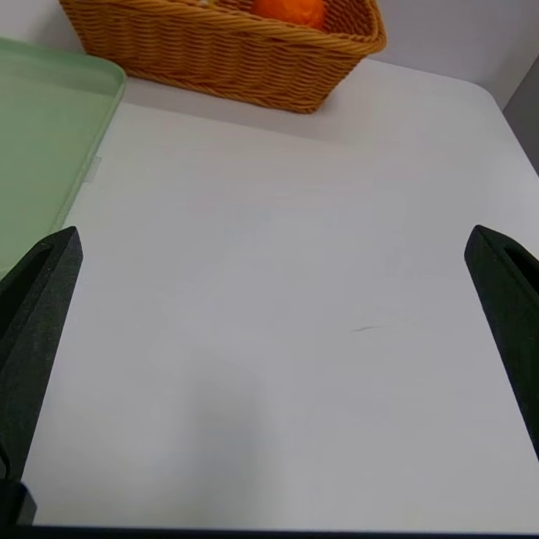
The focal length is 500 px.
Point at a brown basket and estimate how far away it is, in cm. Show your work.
Position in the image: (219, 51)
Edges: (84, 47), (381, 47)
Span in pixels = 381 − 84 = 297 px
Physical span ≈ 25.7 cm
Depth = focal length × physical span / span in pixels = 500 × 25.7 / 297 = 43.3 cm
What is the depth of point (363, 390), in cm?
28.1
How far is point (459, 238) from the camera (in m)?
0.39
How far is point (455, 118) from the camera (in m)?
0.53
